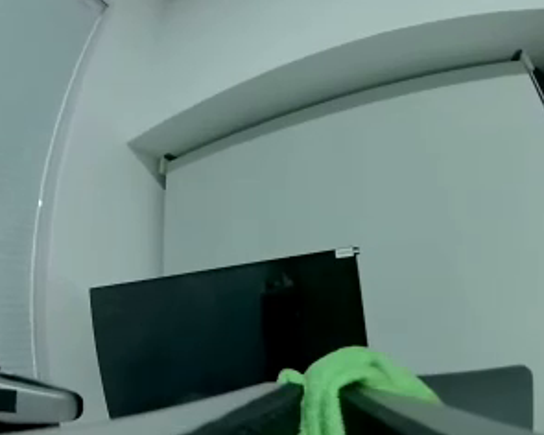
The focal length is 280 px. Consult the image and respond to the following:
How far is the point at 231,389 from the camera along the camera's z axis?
37.9cm

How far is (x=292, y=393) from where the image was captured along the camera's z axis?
97 mm

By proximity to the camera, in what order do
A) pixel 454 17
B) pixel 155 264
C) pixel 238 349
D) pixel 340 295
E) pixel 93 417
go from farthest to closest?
1. pixel 155 264
2. pixel 93 417
3. pixel 454 17
4. pixel 238 349
5. pixel 340 295

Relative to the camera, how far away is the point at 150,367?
0.473m

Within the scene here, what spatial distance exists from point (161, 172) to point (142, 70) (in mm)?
482

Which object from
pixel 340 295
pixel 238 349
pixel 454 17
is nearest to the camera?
pixel 340 295

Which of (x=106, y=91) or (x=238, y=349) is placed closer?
(x=238, y=349)

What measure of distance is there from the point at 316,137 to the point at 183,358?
670mm

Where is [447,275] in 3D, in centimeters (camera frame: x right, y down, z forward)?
(39.7, 12.9, 54.5)

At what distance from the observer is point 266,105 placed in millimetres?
884

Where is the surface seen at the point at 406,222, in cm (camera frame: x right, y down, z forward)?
(32.5, 0.7, 62.4)

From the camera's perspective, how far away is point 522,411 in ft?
0.844

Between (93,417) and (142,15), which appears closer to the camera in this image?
(93,417)

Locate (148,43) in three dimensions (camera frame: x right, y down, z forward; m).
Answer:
(-0.598, -0.820, 1.197)

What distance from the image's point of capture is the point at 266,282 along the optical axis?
37.9 cm

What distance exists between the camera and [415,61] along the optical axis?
675mm

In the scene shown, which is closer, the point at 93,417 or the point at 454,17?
the point at 454,17

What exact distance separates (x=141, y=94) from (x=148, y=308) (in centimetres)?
97.1

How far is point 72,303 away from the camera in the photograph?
2.444 ft

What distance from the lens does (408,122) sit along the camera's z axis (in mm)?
684

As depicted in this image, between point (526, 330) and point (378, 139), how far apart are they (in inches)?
23.89

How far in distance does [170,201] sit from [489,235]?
3.405ft

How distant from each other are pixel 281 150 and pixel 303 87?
202 mm
